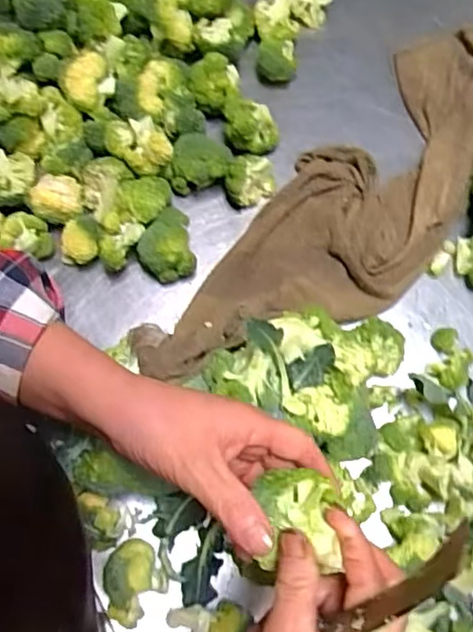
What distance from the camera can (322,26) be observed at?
2.131 ft

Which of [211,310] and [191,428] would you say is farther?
[211,310]

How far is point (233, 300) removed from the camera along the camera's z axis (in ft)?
1.793

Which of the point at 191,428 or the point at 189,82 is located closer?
the point at 191,428

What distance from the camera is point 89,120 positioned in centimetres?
55.8

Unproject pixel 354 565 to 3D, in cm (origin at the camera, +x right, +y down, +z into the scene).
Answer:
(5.8, 12.3, 29.4)

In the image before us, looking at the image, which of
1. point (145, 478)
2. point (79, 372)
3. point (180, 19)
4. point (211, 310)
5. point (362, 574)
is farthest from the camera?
point (180, 19)

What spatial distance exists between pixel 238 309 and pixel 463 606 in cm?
29.7

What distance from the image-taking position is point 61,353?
34.5 cm

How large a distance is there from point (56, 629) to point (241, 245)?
1.143 ft

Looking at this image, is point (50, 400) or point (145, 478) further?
point (145, 478)

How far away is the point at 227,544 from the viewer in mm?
499

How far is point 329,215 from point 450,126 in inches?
6.47

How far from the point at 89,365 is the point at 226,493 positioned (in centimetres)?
10.5

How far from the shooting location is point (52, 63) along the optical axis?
56.8 centimetres

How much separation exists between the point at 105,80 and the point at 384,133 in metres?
0.276

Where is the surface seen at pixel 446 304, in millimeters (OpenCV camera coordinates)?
(198, -10, 563)

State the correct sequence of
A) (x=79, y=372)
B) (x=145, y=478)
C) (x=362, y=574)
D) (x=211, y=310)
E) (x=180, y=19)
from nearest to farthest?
(x=362, y=574), (x=79, y=372), (x=145, y=478), (x=211, y=310), (x=180, y=19)

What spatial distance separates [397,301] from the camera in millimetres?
560

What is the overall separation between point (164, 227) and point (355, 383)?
0.216m

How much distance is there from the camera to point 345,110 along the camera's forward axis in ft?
2.044

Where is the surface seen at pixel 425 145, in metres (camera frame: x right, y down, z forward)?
(0.190, -0.171, 0.602)

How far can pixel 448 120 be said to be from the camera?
609 mm
